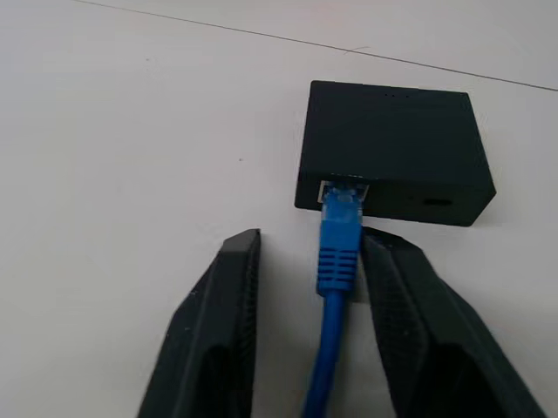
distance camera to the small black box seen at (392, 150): 102 mm
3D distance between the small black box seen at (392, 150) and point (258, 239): 48 mm
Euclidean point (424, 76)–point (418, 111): 64 mm
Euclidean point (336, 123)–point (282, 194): 30 mm
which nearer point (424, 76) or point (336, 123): point (336, 123)
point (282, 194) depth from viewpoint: 120 mm
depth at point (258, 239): 92 mm
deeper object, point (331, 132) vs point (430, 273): point (331, 132)
